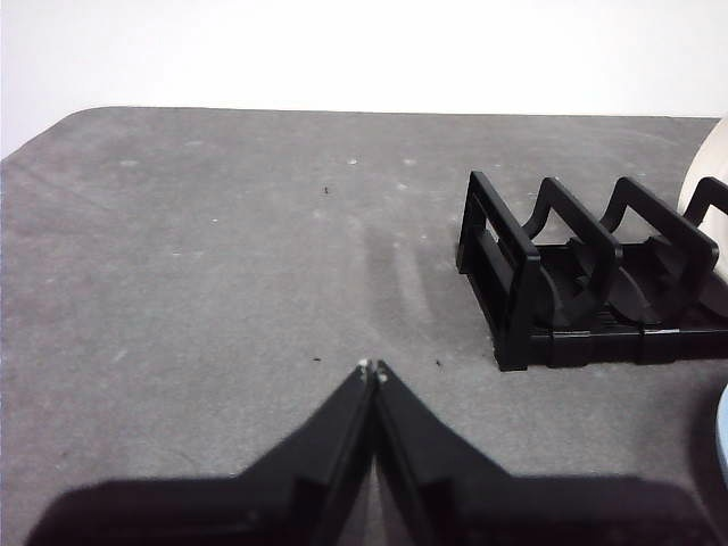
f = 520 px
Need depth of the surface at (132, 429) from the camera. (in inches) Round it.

10 inches

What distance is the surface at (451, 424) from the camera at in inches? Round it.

11 inches

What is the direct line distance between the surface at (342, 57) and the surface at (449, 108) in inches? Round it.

7 inches

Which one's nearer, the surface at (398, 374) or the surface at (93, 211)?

the surface at (398, 374)

